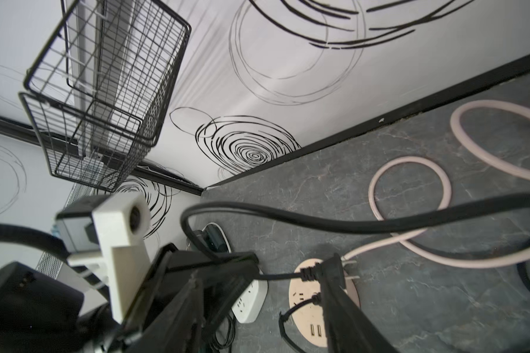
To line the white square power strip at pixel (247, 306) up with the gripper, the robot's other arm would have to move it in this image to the right.
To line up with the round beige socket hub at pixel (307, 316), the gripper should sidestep right.
